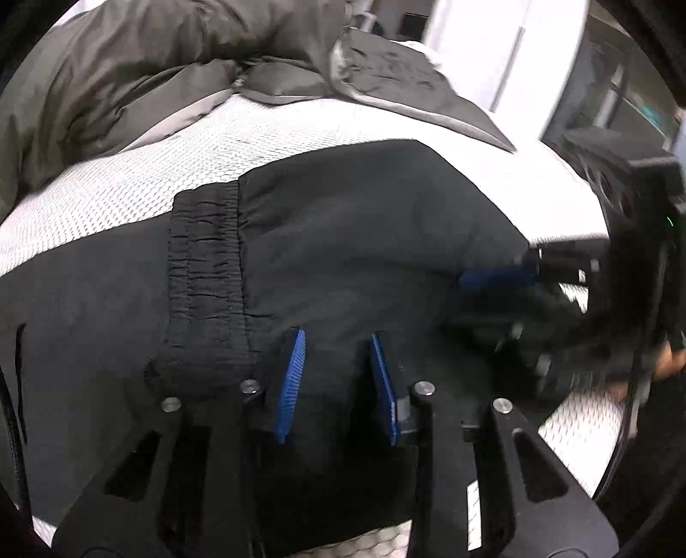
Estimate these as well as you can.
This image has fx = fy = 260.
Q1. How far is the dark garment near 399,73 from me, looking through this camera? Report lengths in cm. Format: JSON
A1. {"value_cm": 67.6}

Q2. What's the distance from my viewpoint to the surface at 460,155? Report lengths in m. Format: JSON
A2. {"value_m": 0.474}

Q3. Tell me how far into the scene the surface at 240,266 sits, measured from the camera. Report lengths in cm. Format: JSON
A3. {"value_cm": 17.2}

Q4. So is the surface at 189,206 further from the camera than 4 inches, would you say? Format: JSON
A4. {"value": true}

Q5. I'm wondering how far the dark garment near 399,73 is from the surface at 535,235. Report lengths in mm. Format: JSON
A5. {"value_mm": 695}

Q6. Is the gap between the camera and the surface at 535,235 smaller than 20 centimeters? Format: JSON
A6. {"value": false}

